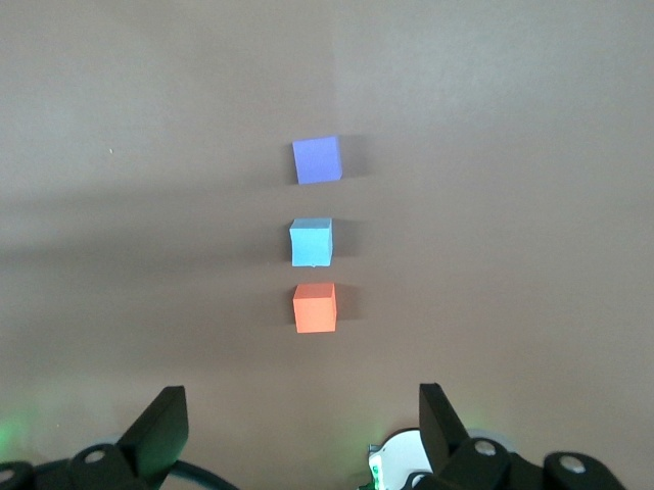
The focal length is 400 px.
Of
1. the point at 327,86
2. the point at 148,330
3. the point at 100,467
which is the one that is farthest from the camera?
the point at 148,330

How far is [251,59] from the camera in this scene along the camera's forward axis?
1.887 ft

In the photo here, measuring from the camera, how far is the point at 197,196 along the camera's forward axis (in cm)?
65.0

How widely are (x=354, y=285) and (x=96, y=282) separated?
0.471m

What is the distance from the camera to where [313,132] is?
0.600 m

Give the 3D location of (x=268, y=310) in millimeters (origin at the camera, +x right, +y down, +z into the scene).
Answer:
(-109, 115, 705)

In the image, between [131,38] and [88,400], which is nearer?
[131,38]

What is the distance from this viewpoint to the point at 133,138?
0.630 m

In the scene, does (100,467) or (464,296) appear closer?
(100,467)

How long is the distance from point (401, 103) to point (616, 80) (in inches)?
11.55

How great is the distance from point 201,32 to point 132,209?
12.08 inches

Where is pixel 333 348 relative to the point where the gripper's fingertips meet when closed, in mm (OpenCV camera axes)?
(18, 125, 553)

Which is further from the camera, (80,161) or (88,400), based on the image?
(88,400)

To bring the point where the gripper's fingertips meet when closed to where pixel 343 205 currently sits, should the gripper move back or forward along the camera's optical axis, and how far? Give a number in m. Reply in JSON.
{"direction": "forward", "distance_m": 0.468}

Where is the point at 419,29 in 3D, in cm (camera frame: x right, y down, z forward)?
(12.4, -30.1, 54.2)

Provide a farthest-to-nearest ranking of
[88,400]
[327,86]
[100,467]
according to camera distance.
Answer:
[88,400], [327,86], [100,467]

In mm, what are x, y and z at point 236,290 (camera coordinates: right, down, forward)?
(-164, 77, 698)

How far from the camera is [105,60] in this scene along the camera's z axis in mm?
595

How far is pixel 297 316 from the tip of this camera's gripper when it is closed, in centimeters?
47.6

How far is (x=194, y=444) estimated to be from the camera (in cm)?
82.1

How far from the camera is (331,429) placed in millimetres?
774

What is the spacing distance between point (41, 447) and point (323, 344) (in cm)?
70.1

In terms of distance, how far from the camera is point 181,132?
0.619 metres

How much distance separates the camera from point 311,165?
21.94 inches

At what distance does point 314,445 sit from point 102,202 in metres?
0.606

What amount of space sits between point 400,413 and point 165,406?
2.283 feet

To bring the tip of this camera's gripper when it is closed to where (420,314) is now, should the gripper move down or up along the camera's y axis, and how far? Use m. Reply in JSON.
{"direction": "down", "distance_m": 0.058}
